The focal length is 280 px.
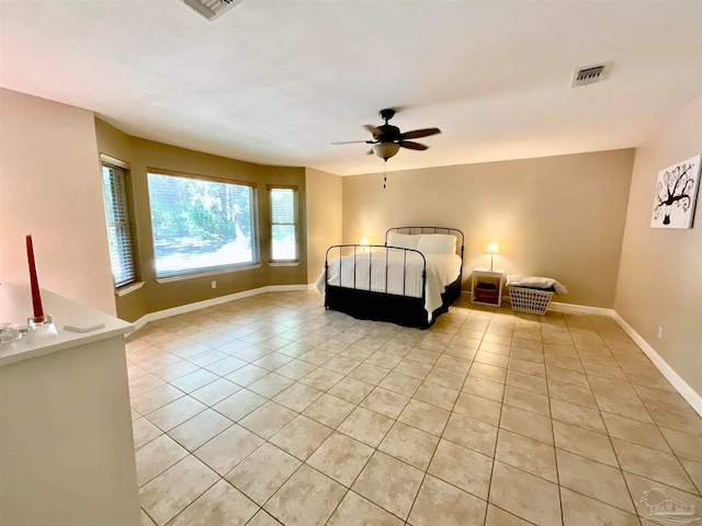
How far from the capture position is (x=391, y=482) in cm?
153

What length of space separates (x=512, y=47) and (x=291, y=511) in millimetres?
2862

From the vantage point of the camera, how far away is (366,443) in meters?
1.80

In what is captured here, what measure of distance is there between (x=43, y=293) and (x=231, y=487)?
1505 millimetres

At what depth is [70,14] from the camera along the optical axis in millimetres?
1475

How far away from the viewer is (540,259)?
462 centimetres

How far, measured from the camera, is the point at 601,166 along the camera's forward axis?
409cm

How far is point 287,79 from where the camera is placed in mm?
2131

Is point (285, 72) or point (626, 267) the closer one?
point (285, 72)

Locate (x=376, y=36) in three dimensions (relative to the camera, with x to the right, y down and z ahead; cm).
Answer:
(15, -132, 164)

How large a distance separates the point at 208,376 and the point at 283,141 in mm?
2941

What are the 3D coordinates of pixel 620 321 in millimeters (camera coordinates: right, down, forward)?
(3692, 804, 3859)

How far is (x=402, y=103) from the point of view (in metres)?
2.53

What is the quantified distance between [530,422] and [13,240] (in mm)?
4377

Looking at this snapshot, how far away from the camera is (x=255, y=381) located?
248cm

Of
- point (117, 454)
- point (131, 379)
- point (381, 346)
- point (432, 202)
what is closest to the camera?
point (117, 454)

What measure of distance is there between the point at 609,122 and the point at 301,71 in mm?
3190

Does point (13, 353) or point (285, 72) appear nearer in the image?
point (13, 353)

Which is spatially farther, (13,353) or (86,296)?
(86,296)

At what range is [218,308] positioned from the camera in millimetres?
4605

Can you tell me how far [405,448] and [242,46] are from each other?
2693 millimetres

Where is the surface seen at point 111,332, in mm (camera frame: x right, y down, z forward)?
(-852, 248, 1001)

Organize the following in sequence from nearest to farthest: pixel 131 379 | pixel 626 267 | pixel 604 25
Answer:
pixel 604 25 < pixel 131 379 < pixel 626 267
